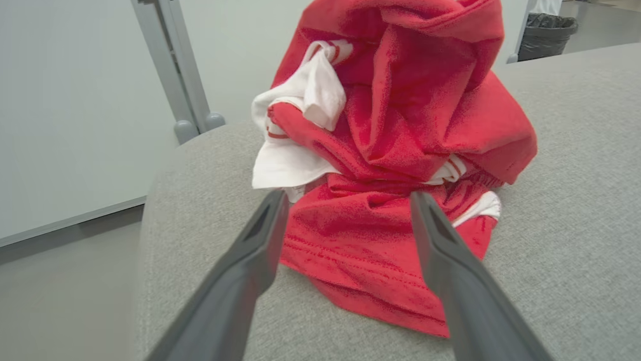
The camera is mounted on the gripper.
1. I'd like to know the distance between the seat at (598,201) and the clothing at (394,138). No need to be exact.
0.18m
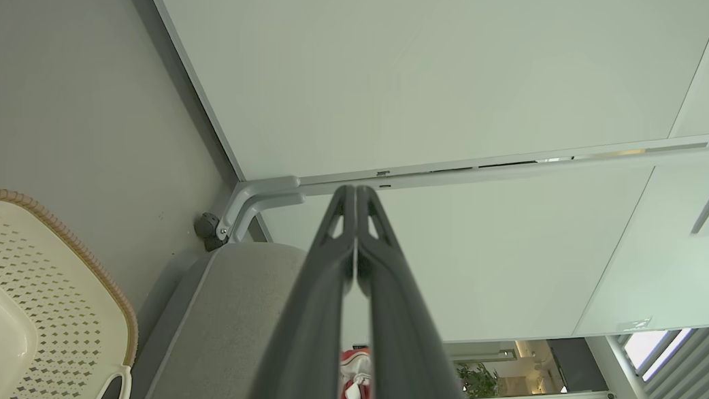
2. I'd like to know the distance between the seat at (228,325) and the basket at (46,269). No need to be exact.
0.29m
